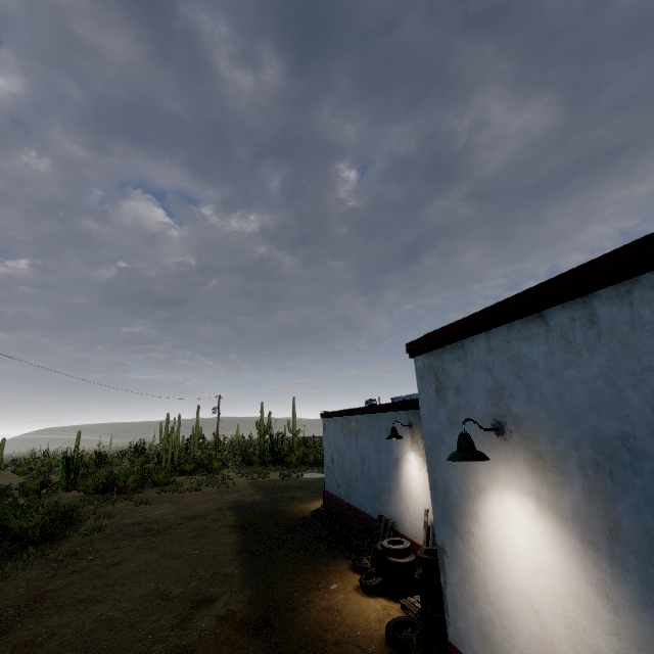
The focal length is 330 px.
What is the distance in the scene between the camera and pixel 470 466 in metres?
4.33

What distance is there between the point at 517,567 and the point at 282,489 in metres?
20.8

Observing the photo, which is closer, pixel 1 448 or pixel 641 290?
pixel 641 290

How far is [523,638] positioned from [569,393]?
107 inches

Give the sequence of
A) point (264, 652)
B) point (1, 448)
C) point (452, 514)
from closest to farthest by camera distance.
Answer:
point (452, 514), point (264, 652), point (1, 448)

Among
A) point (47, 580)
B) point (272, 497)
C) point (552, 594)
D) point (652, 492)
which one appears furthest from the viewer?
point (272, 497)

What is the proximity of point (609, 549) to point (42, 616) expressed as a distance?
1098cm

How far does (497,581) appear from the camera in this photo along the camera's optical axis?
3.85 metres

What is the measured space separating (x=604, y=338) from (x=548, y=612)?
2773 millimetres

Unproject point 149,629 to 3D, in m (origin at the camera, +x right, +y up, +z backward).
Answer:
(-3.52, -6.02, -6.50)

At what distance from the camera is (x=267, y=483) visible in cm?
2605

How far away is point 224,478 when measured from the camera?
2916cm

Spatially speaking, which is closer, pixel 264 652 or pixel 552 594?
pixel 552 594

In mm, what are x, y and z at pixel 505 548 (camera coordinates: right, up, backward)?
(2051, -2545, -3762)

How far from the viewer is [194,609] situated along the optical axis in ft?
23.4

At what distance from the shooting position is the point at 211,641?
6.06m

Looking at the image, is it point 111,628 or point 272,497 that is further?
point 272,497

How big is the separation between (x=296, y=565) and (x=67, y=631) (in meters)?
5.09

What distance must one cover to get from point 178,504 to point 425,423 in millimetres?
19720

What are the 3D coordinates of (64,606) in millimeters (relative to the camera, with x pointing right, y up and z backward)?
(-6203, -6614, -7738)

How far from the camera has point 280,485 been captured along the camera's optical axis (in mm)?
24156

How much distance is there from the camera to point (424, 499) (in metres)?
7.89

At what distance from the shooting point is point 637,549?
8.50 feet
